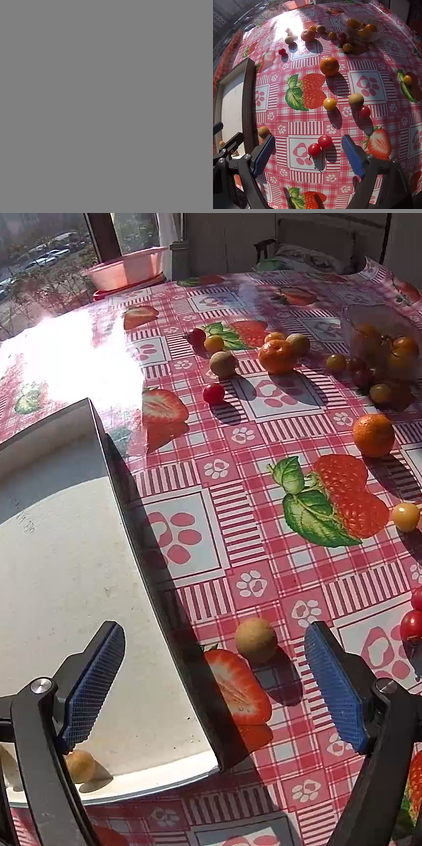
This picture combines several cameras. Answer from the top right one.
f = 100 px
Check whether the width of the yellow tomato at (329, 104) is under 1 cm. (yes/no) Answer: No.
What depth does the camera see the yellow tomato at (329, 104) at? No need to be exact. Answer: ~16 cm.
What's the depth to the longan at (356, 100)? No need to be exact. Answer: ~14 cm.
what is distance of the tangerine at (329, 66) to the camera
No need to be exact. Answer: ~16 cm.
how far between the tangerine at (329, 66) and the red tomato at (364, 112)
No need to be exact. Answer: ~10 cm.
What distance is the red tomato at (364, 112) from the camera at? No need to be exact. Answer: ~14 cm.
